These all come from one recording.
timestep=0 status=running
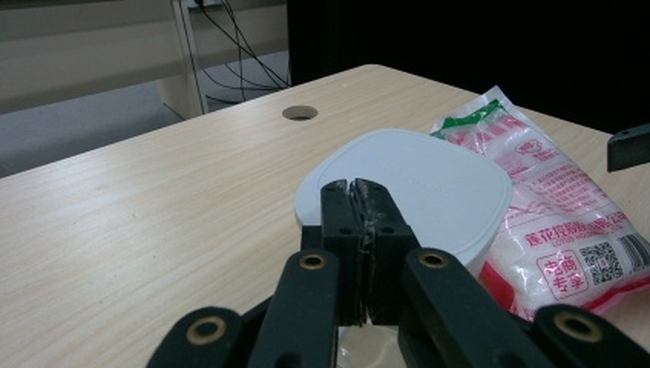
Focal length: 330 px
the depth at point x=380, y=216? approx. 88 mm
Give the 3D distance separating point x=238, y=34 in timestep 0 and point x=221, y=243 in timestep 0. approx. 1483 mm
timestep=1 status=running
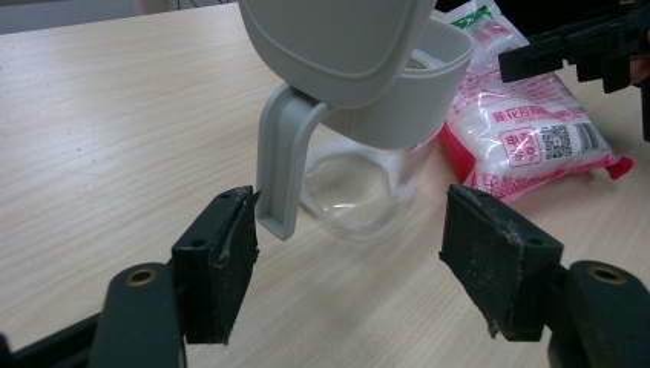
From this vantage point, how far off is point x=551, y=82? approx. 264 mm
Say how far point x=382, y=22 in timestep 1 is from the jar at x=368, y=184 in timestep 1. approx. 149 mm
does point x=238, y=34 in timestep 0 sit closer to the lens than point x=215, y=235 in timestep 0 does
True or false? false
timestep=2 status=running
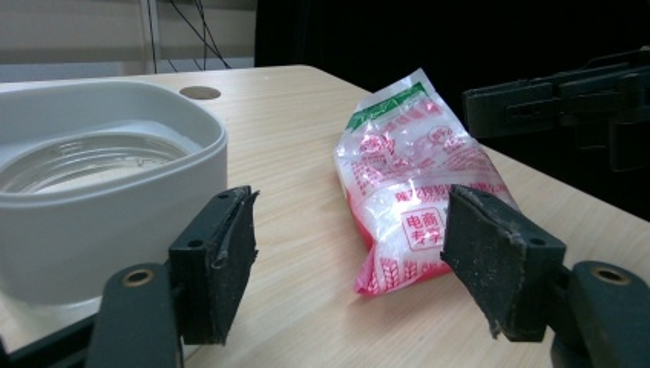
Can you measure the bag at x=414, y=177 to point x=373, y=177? approx. 28 mm
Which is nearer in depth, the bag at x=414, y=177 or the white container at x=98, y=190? the white container
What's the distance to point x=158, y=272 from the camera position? approx. 67 mm
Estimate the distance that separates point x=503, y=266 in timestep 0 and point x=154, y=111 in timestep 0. approx. 1587 mm
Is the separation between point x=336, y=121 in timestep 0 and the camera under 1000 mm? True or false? true
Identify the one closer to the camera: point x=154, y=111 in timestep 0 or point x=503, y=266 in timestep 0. point x=503, y=266 in timestep 0
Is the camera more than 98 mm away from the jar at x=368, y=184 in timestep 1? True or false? true
